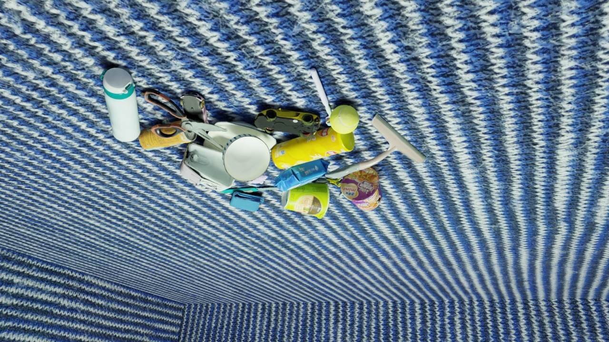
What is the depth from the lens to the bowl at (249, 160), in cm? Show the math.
Edges: (222, 157), (270, 157)
Actual span parallel to the image plane ≈ 11.8 cm
Apparent span = 270 − 222 = 48 px
Focal length ≈ 440 px
Depth = focal length × actual span / apparent span = 440 × 11.8 / 48 = 108.2 cm
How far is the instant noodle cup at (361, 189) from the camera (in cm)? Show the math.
Edges: (367, 167), (367, 210)
Actual span parallel to the image plane ≈ 12.3 cm
Apparent span = 210 − 167 = 43 px
Depth = focal length × actual span / apparent span = 440 × 12.3 / 43 = 125.9 cm
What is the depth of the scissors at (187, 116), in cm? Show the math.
Edges: (140, 131), (226, 131)
Actual span parallel to the image plane ≈ 19.9 cm
Apparent span = 226 − 140 = 86 px
Depth = focal length × actual span / apparent span = 440 × 19.9 / 86 = 101.8 cm
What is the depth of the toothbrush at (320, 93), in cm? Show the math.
Edges: (312, 67), (330, 124)
Actual span parallel to the image plane ≈ 13.1 cm
Apparent span = √((330 − 312)² + (124 − 67)²) = 60 px
Depth = focal length × actual span / apparent span = 440 × 13.1 / 60 = 96.1 cm
